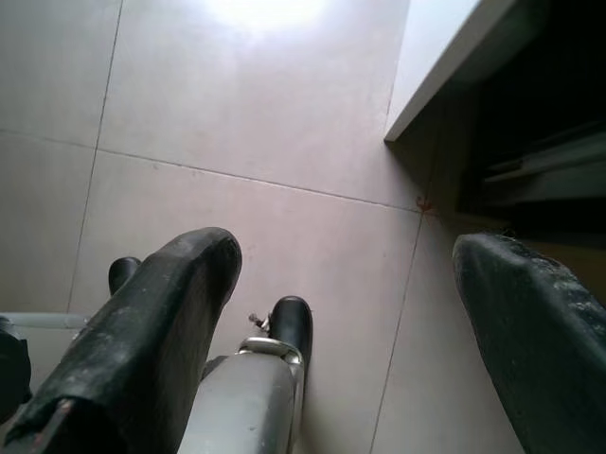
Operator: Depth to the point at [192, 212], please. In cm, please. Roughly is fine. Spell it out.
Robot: Seventy centimetres.
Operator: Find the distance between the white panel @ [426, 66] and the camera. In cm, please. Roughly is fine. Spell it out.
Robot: Thirty-nine centimetres.
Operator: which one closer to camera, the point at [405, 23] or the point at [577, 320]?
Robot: The point at [577, 320].
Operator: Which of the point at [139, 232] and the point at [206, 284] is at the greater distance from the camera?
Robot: The point at [139, 232].
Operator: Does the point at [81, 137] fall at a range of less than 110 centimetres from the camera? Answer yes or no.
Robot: Yes.
